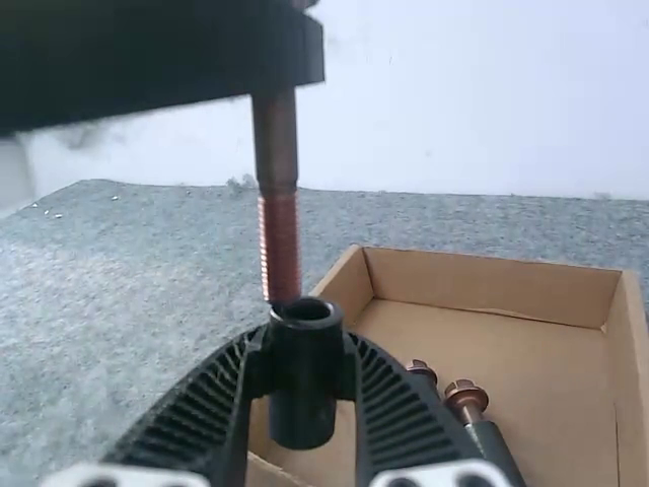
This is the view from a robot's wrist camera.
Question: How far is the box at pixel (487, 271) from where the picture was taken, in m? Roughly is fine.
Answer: about 0.26 m

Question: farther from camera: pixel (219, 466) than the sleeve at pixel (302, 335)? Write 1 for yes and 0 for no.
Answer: 0

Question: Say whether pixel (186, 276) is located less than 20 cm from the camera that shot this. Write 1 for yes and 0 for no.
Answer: 0

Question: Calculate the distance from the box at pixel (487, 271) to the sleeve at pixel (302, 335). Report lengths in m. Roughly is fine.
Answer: about 0.18 m

